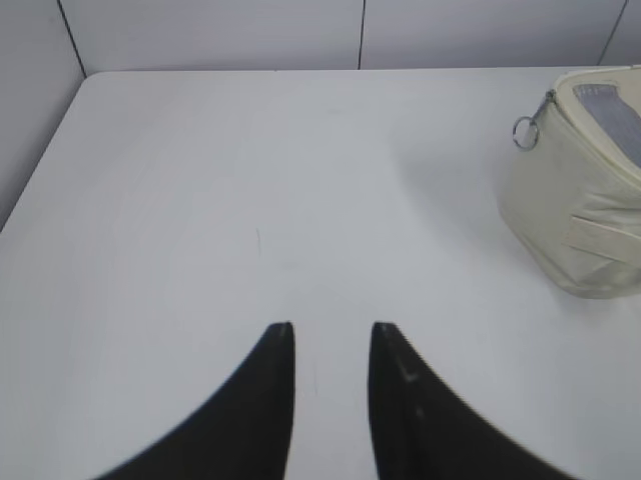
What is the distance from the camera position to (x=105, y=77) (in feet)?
2.259

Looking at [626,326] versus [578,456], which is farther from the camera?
[626,326]

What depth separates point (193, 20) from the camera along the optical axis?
0.678m

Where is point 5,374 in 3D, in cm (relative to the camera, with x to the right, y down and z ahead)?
(-24.3, 11.6, 38.3)

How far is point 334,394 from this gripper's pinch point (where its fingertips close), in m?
0.271

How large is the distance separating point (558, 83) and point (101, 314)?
17.04 inches

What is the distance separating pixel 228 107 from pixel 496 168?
339 mm

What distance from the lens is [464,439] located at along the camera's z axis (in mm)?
71

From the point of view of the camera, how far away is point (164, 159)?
1.850ft

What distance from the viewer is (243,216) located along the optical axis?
50.2cm

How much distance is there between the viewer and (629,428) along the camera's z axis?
36.1 cm

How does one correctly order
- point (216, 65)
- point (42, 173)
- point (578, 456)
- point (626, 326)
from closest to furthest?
point (578, 456)
point (626, 326)
point (42, 173)
point (216, 65)

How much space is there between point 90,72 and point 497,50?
1.973 ft

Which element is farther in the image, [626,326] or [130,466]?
[626,326]

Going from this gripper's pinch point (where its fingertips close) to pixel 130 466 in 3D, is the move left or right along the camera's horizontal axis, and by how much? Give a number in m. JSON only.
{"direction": "left", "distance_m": 0.027}

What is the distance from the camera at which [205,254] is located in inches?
18.38

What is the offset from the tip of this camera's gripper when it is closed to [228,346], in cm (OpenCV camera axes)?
(-7.7, 6.4, 28.1)

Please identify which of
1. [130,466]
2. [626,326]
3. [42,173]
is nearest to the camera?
[130,466]

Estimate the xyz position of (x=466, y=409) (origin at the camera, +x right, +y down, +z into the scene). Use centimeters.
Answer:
(2.4, 3.0, 8.1)

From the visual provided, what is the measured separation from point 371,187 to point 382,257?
0.325ft

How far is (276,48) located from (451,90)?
25.5cm

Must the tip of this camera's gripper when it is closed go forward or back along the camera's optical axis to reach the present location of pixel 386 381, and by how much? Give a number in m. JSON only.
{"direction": "back", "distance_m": 0.025}

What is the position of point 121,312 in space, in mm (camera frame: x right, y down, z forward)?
(-170, 76, 423)

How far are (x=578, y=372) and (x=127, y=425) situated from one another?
0.344 metres

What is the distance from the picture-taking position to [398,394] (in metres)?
0.085

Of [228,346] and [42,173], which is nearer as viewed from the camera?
[228,346]

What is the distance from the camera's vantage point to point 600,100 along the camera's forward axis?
41.4 centimetres
